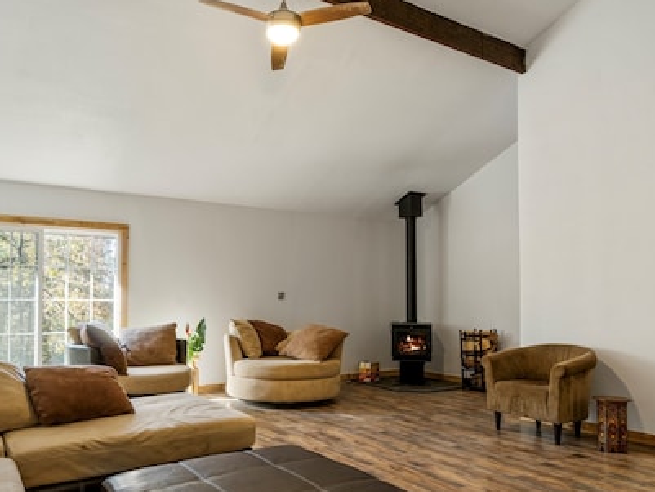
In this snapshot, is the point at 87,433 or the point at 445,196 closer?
the point at 87,433

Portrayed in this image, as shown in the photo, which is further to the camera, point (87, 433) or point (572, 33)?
point (572, 33)

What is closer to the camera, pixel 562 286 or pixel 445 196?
pixel 562 286

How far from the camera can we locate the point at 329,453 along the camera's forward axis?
3736 mm

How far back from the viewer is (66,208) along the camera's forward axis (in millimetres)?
5537

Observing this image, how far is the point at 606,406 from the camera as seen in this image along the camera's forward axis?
3984 millimetres

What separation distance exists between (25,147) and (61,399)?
10.1 ft

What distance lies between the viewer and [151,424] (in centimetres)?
262

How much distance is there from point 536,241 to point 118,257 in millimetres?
4379

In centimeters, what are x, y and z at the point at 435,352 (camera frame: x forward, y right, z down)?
(759, 152, 154)

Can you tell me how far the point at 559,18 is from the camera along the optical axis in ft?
16.1

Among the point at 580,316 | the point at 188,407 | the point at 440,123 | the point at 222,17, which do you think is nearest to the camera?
the point at 188,407

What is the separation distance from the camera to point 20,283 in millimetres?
5242

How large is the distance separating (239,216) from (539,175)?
3.53 m

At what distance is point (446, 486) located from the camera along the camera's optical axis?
10.2 ft

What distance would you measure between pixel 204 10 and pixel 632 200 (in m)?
3.57

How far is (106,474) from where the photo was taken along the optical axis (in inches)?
92.6

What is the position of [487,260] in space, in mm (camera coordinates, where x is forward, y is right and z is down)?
(7055, 2051, 214)

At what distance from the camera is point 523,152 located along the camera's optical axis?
5.18 meters

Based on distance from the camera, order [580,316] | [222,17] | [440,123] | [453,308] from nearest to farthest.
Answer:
[222,17] < [580,316] < [440,123] < [453,308]

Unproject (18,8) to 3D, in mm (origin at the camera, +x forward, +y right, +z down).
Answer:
(3380, -2042, -1558)

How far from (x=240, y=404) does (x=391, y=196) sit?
3511 millimetres

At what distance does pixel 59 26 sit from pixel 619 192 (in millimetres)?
4402
